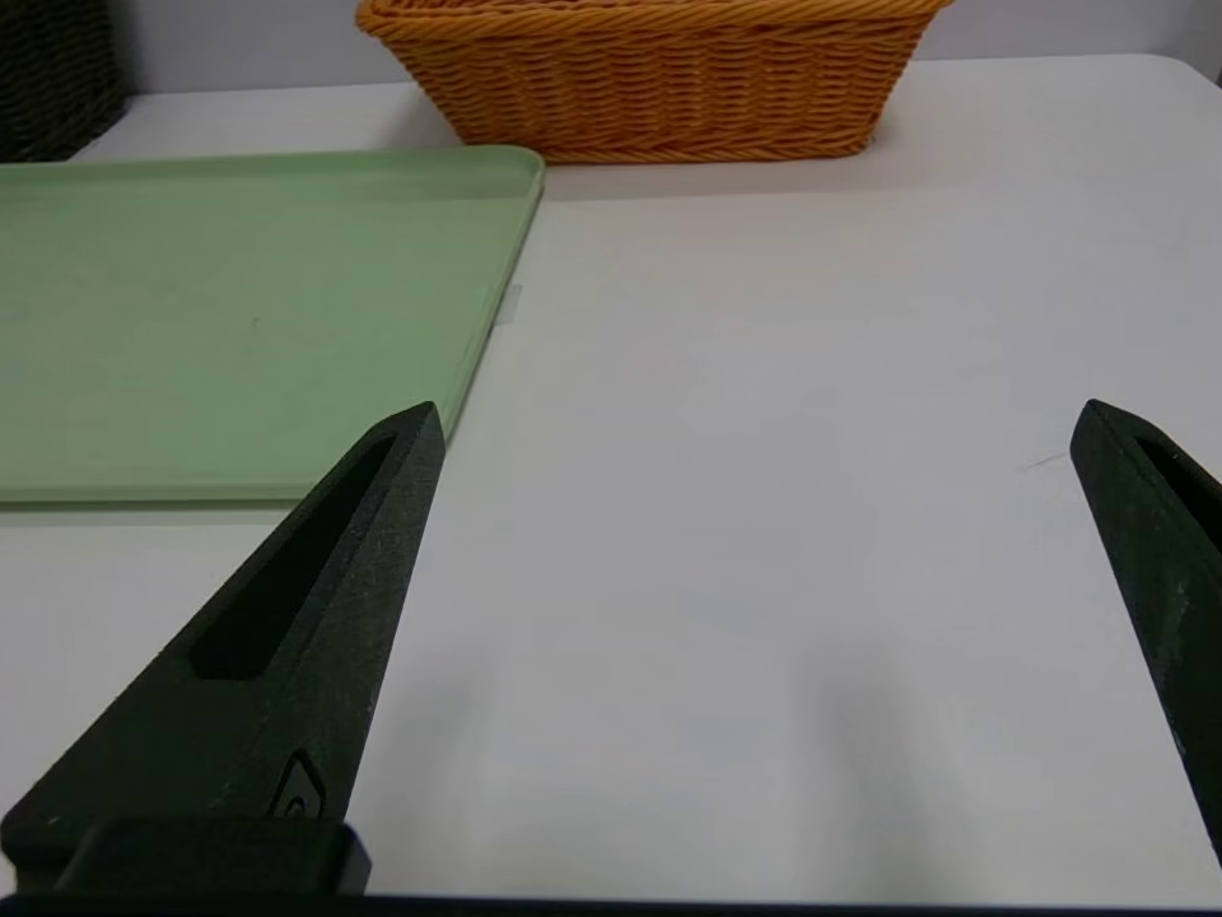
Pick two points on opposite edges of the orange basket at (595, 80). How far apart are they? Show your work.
Actual span ≈ 23.8 cm
Opposite edges: (416, 81), (895, 81)
Span in pixels = 895 - 416 = 479 px
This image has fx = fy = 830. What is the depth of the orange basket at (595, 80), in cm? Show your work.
Depth = focal length × actual span / span in pixels = 830 × 23.8 / 479 = 41.2 cm
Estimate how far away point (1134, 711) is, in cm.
19.9
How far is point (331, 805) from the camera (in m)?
0.080
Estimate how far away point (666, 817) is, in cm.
18.6
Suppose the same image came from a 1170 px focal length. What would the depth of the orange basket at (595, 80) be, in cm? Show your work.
Depth = focal length × actual span / span in pixels = 1170 × 23.8 / 479 = 58.1 cm
